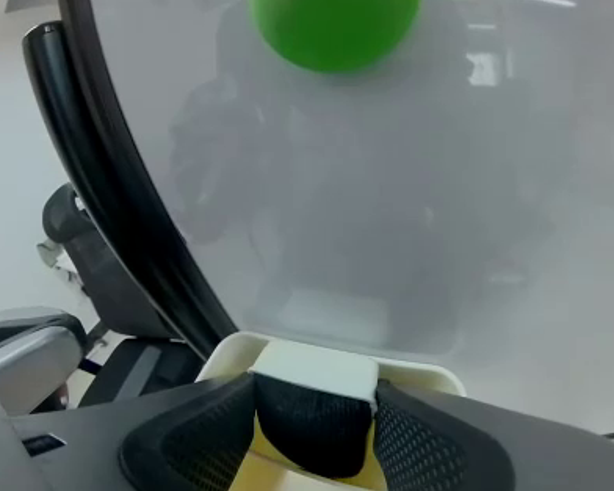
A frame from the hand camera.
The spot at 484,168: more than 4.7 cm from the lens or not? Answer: yes
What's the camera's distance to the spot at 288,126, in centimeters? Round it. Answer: about 10 cm
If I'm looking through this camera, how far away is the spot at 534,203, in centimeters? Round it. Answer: about 8 cm
